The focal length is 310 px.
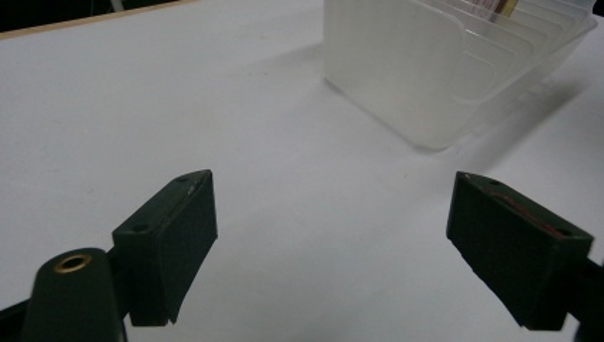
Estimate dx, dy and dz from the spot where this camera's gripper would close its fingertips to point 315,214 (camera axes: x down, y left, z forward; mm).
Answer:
(18, 2, 72)

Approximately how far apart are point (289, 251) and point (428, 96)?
0.127 m

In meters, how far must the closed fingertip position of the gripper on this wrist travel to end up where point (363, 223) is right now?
0.079

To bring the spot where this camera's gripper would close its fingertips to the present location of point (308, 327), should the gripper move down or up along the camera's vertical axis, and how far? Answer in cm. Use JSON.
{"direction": "down", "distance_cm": 6.6}

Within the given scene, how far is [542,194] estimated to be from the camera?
0.676 ft

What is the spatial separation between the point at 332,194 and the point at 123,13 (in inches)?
12.94

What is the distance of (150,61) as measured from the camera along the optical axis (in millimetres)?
284

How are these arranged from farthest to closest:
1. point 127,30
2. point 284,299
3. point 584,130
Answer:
point 127,30 → point 584,130 → point 284,299

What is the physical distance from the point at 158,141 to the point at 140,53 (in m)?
0.129

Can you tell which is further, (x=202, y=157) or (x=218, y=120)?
(x=218, y=120)

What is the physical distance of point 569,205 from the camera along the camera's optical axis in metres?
0.201

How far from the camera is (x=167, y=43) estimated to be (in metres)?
0.307

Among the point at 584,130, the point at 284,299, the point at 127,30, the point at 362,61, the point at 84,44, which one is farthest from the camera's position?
the point at 127,30

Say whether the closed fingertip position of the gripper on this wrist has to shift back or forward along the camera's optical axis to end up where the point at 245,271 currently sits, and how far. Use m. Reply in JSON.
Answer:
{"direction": "forward", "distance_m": 0.047}

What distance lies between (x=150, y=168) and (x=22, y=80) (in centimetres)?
16.2

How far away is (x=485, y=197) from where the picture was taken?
0.082 m

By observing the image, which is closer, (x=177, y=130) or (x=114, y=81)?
(x=177, y=130)

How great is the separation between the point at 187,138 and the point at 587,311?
0.218 meters

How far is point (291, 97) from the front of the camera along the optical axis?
0.260 m

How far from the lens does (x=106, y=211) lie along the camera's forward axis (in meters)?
0.179

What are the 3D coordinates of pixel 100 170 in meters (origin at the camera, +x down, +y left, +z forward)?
(-0.001, 0.131, 0.199)

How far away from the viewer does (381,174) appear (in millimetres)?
209

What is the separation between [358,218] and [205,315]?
0.319 feet

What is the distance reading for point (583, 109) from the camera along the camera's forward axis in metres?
0.274

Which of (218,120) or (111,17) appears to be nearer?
(218,120)

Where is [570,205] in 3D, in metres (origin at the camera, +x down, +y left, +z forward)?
(0.023, -0.176, 0.201)

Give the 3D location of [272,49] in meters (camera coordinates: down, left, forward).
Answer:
(-0.123, 0.030, 0.311)
